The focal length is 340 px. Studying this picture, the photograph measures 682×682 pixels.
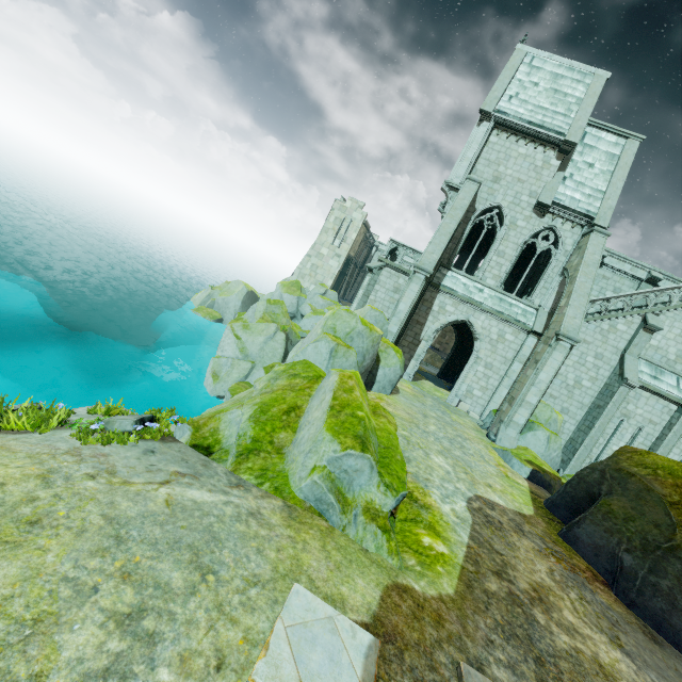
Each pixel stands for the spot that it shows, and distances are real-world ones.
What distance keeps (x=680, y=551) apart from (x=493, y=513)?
3.64 m

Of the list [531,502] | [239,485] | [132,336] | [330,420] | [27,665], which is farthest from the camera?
[132,336]

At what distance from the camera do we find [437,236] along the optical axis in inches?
669

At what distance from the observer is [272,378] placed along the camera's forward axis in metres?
9.35

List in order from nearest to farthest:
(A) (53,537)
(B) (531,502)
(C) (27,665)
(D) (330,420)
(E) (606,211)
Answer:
(C) (27,665) → (A) (53,537) → (D) (330,420) → (B) (531,502) → (E) (606,211)

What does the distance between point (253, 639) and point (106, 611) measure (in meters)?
1.23

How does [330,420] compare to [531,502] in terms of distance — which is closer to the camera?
[330,420]

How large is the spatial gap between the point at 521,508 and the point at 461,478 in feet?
6.15

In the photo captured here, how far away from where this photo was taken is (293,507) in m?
5.03

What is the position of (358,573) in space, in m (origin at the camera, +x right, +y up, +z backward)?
(0.22, -2.96, -4.34)

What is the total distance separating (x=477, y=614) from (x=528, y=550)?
133 inches

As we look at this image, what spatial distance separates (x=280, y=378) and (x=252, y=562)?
5653mm

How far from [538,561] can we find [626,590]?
2.04m

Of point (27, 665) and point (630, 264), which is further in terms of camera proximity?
point (630, 264)

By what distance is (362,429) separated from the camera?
242 inches

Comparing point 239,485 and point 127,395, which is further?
point 127,395

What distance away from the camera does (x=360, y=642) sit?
130 inches

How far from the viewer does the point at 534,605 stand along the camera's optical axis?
18.7ft

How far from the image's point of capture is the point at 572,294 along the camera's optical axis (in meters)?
15.8

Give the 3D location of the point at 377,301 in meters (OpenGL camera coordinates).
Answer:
(2.37, 2.57, -21.97)

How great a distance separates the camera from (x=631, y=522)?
27.1 ft

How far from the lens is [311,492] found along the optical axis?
17.9ft

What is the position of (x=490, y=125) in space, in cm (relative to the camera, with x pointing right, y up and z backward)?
(851, 1226, -1938)
